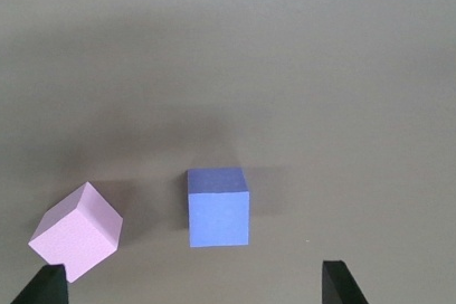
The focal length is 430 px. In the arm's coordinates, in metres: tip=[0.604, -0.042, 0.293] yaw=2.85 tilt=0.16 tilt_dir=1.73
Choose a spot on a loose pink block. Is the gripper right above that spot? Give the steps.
Loose pink block: at (77, 233)
Going straight down, the gripper lands at: (189, 95)
Offset right in the picture ≈ -0.112 m
Offset up in the picture ≈ -0.118 m
Picture right, in the arm's axes = (cos(yaw), sin(yaw)) = (cos(2.85), sin(2.85)) = (-0.958, 0.287)
Picture up, in the arm's axes = (-sin(yaw), cos(yaw)) = (-0.287, -0.958)
Move = offset right × picture right + offset up × picture up = -0.112 × (-0.958, 0.287) + (-0.118) × (-0.287, -0.958) = (0.141, 0.081) m
Target = tip + move = (0.604, -0.042) + (0.141, 0.081) = (0.745, 0.039) m
Distance to move = √(0.141² + 0.081²) = 0.163 m
Lined up (within 0.02 m)? 0.163 ≥ 0.02, so no
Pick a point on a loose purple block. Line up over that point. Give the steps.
Loose purple block: at (218, 206)
Going straight down, the gripper lands at: (189, 95)
Offset right in the picture ≈ 0.025 m
Offset up in the picture ≈ -0.099 m
Picture right, in the arm's axes = (cos(yaw), sin(yaw)) = (cos(2.85), sin(2.85)) = (-0.958, 0.287)
Picture up, in the arm's axes = (-sin(yaw), cos(yaw)) = (-0.287, -0.958)
Move = offset right × picture right + offset up × picture up = 0.025 × (-0.958, 0.287) + (-0.099) × (-0.287, -0.958) = (0.004, 0.102) m
Target = tip + move = (0.604, -0.042) + (0.004, 0.102) = (0.608, 0.060) m
Distance to move = √(0.004² + 0.102²) = 0.102 m
Lined up to begin with (within 0.02 m)? 0.102 ≥ 0.02, so no
